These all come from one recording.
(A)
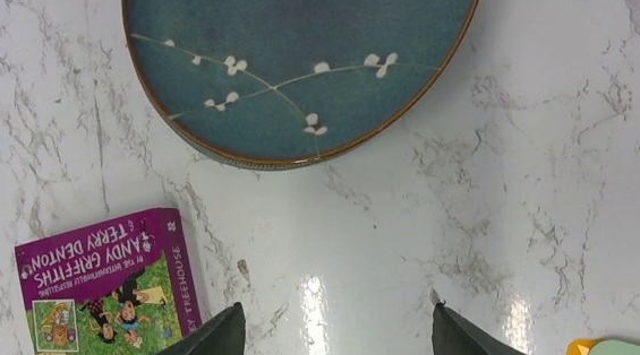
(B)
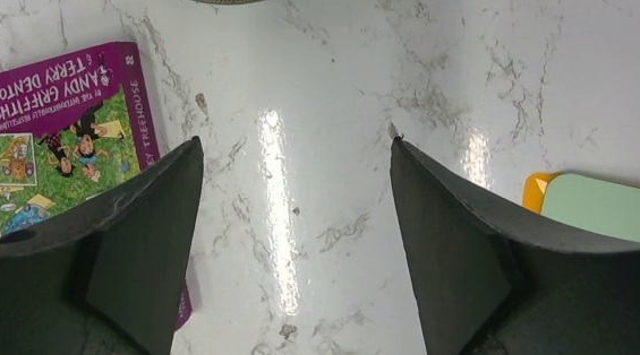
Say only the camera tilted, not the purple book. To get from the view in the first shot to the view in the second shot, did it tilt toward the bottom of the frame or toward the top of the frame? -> Toward the bottom of the frame
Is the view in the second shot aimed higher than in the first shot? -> No
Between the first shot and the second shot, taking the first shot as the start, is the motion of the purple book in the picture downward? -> No
